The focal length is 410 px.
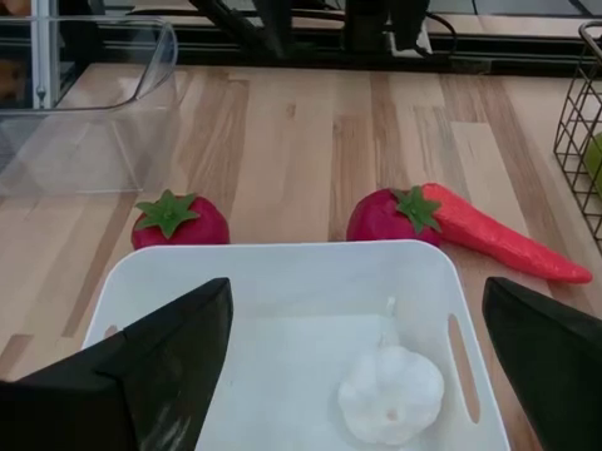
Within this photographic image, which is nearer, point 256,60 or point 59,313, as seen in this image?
point 59,313

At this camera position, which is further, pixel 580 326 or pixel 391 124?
pixel 391 124

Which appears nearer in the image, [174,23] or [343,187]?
[343,187]

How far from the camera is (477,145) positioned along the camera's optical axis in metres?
0.420

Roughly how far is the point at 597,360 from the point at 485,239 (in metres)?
0.267

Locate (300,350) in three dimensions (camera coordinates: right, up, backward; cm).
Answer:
(0.0, -8.6, -27.9)

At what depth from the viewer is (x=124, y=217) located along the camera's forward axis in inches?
14.46

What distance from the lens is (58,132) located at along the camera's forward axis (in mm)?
343

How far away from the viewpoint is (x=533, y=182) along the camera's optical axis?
0.384 meters

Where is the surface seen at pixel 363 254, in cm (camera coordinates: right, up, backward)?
(3.9, -1.8, -24.8)

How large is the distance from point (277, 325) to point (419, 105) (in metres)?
0.318

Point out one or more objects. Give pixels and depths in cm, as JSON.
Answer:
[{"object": "garlic bulb", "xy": [391, 391], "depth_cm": 21.2}, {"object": "white tray", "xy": [292, 268], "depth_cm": 26.2}]

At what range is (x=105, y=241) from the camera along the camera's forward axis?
350mm

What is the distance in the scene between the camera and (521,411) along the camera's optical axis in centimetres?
25.0

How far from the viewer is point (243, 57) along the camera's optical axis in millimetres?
532

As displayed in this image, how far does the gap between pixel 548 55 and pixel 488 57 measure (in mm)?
82

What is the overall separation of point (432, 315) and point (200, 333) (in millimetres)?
192

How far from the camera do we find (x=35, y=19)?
0.454 m
